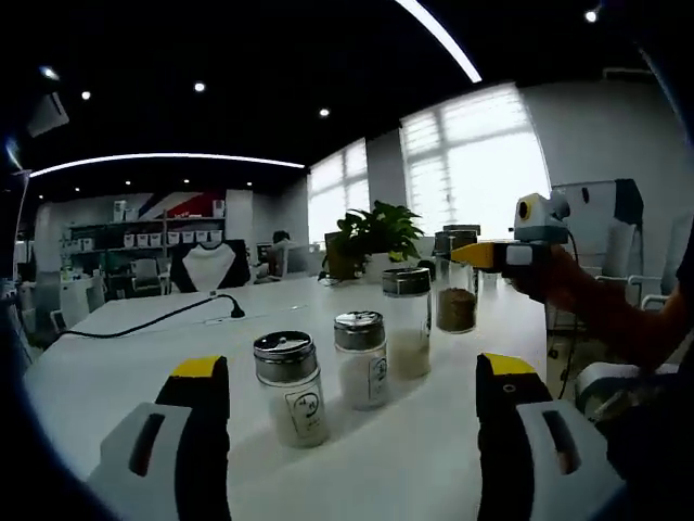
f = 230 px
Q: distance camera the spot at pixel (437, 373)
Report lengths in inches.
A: Close to 8.9 in.
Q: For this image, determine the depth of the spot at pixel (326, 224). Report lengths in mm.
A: 4019 mm.
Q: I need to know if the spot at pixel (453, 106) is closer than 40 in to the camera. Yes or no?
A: no
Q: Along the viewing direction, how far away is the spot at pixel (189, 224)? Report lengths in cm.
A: Roughly 386.7 cm from the viewpoint.
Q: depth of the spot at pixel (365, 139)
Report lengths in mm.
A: Estimated at 3130 mm.
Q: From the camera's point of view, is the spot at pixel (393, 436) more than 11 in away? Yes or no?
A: no
